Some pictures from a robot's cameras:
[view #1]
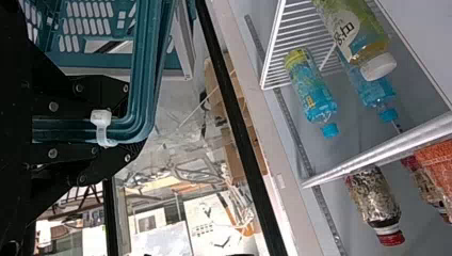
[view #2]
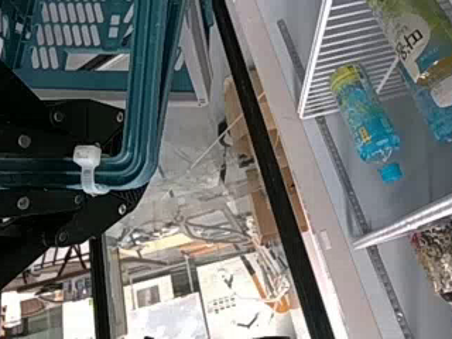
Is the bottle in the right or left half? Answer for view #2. Right
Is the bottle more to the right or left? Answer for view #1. Right
